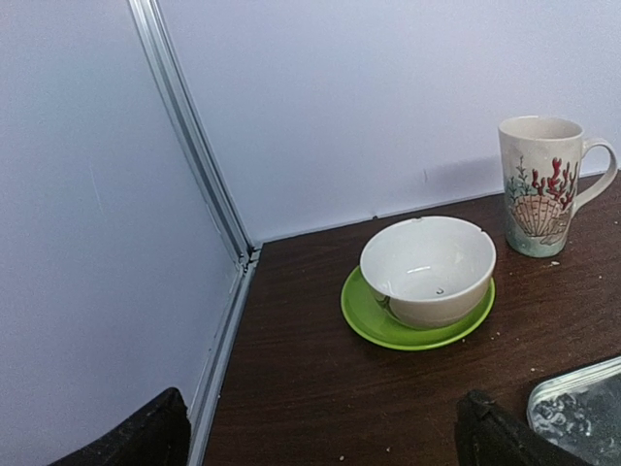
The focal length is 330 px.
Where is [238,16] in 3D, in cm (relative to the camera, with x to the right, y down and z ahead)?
(-11.0, -30.8, 36.4)

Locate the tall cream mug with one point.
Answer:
[543, 184]

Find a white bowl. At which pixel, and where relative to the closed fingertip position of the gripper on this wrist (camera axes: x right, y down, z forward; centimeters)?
(427, 267), offset (10.7, -2.8, 22.0)

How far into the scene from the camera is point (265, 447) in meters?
0.22

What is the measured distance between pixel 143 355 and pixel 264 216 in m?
0.31

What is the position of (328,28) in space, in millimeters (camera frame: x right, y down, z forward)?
(13, -285, 372)

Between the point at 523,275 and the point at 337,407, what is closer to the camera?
the point at 337,407

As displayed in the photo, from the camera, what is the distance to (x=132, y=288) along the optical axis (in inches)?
10.95

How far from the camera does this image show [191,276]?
1.284 ft

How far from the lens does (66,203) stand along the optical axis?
0.700ft

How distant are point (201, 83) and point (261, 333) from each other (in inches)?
13.94

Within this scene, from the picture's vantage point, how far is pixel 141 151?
0.33 metres

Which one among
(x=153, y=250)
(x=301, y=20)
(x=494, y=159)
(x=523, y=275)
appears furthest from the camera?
(x=494, y=159)

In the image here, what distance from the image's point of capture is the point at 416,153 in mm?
457

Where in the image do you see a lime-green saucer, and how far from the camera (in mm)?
(369, 320), 293 mm

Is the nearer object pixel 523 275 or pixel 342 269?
pixel 523 275

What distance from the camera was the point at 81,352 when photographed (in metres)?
0.20

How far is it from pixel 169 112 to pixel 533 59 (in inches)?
21.17

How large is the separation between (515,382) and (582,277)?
0.496 feet

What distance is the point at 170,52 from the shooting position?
14.94 inches
